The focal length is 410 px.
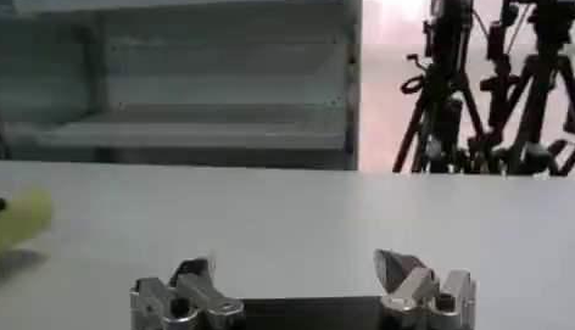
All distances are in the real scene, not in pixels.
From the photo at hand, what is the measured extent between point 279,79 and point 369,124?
33.8cm

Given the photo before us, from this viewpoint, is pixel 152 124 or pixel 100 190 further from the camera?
pixel 152 124

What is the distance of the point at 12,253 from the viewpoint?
39.2 centimetres

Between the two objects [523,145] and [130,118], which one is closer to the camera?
[523,145]

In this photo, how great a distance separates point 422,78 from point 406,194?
772 mm

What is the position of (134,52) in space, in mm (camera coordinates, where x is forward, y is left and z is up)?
(1432, 538, 394)

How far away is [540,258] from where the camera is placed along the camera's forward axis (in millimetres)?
348

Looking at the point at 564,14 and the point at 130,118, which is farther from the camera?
the point at 130,118

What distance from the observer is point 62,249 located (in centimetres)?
39.6

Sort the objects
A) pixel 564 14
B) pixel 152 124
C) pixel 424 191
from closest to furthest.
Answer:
pixel 424 191
pixel 564 14
pixel 152 124

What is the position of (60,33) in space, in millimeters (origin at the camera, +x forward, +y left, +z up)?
(1295, 725, 419)

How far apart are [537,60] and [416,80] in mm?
329

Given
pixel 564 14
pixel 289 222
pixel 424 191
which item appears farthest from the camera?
pixel 564 14

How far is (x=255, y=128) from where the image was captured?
111.2 cm

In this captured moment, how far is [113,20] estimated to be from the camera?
4.632 ft

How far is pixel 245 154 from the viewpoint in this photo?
56.08 inches

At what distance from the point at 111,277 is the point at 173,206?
15.0 centimetres

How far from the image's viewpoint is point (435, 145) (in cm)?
103.5

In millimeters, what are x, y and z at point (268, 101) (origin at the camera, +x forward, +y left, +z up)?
(1398, 65, 217)

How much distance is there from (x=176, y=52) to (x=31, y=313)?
1.23 m

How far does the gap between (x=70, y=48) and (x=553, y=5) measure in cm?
141.8

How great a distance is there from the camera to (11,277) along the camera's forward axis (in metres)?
0.35

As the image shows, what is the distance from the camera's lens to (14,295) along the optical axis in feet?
1.07
